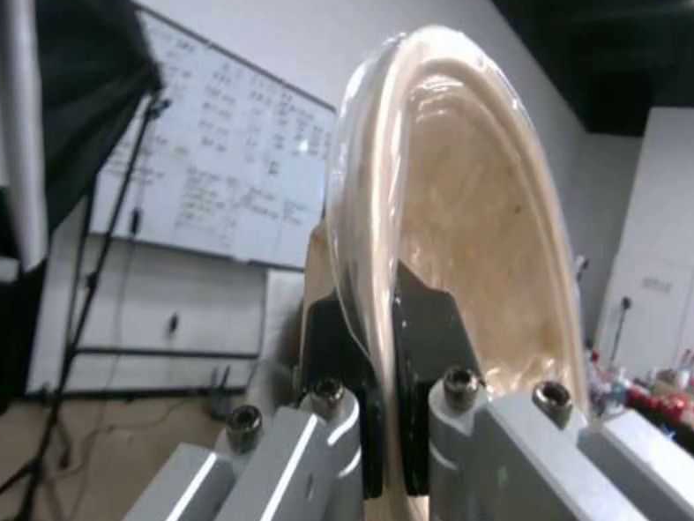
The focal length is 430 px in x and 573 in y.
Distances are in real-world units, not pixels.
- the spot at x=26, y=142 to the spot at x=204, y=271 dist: 191 centimeters
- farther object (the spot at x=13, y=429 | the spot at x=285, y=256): The spot at x=285, y=256
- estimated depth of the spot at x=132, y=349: 247 centimeters
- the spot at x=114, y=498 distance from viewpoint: 179 centimeters
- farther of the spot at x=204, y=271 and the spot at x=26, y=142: The spot at x=204, y=271
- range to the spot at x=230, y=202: 249 centimeters
